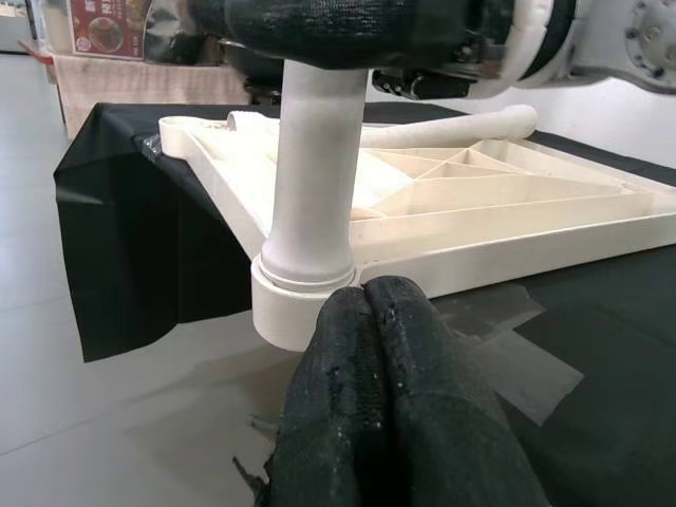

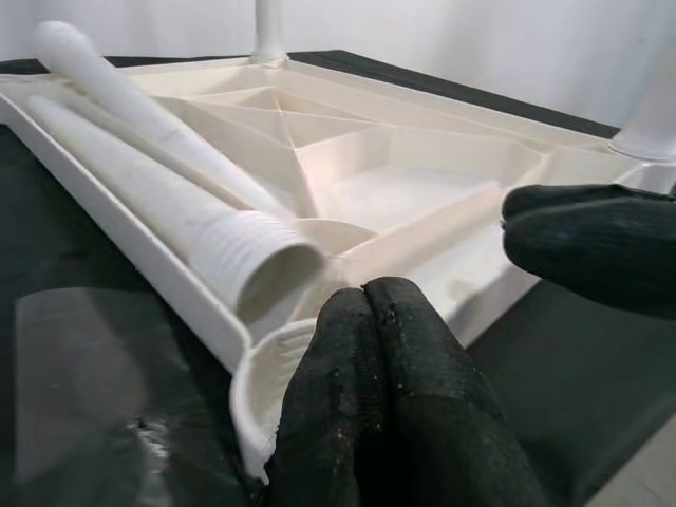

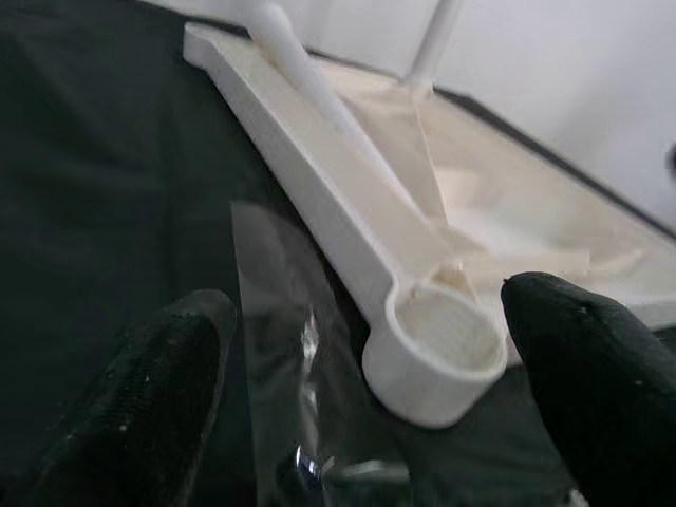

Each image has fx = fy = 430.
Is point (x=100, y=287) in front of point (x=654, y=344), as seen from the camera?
no
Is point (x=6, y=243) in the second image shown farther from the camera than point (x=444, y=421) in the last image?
yes
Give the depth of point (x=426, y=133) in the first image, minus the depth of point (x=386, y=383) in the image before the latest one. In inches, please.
18.5
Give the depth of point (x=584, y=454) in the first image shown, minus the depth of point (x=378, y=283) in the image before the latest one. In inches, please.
3.8
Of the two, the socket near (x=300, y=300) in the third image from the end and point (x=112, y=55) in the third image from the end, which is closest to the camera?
socket near (x=300, y=300) in the third image from the end
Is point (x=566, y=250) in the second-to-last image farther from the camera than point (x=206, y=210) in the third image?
no
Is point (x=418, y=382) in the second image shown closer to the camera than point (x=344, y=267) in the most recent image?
yes
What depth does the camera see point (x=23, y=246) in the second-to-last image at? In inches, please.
8.5
